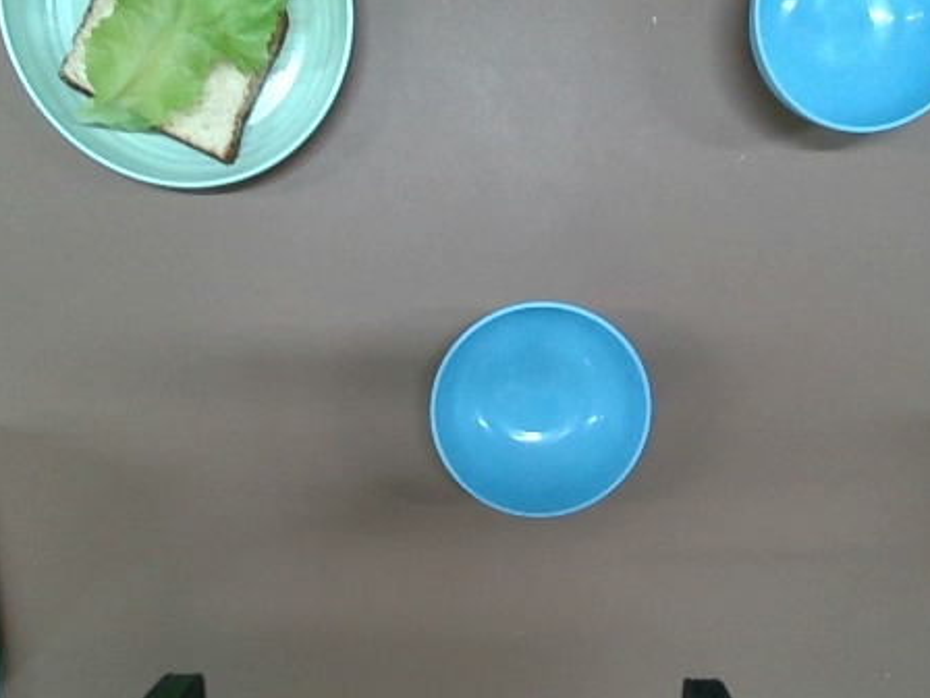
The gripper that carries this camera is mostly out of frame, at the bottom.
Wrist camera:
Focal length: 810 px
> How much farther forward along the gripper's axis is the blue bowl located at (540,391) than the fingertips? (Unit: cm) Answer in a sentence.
Measured along the approach axis, the fingertips are short of the blue bowl located at (540,391) by 36.4 centimeters.
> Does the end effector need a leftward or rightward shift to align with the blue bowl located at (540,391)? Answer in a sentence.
Horizontally, the blue bowl located at (540,391) is offset from the gripper to the right.
